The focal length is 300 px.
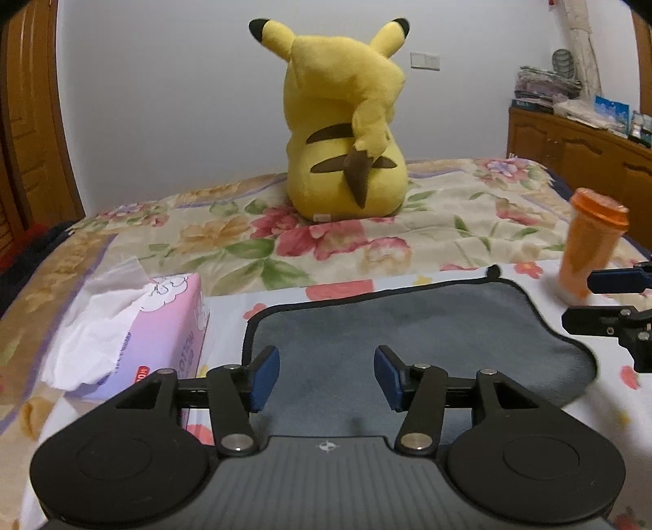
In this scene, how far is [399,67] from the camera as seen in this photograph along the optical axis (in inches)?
48.35

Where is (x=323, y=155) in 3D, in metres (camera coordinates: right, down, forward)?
(-0.011, -0.216, 0.485)

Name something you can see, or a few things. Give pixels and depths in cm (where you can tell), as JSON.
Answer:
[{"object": "yellow plush toy", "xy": [346, 135], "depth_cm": 47.1}, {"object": "grey towel", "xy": [408, 322], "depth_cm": 27.7}, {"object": "wooden dresser", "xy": [583, 147]}, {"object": "pink tissue box", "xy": [135, 330], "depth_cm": 20.0}, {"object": "orange lidded cup", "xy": [591, 249]}]

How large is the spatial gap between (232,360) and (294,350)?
0.060 metres

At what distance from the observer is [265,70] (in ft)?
3.775

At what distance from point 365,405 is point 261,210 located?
50.3 centimetres

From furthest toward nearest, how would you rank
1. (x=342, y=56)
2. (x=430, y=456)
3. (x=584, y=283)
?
(x=342, y=56)
(x=584, y=283)
(x=430, y=456)

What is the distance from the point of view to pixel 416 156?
1.526 metres

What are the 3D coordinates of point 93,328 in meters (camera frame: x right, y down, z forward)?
(-0.190, 0.037, 0.188)

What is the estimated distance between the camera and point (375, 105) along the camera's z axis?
41.9 centimetres

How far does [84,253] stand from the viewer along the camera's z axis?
1.487 feet

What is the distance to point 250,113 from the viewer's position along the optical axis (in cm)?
125.6

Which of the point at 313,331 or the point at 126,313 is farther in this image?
the point at 313,331

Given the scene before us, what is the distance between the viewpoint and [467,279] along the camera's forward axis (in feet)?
1.092

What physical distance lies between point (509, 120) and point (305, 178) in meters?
1.673

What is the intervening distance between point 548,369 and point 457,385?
17.6 centimetres

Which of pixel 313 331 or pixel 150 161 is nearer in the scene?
pixel 313 331

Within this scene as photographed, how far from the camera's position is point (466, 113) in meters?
1.401
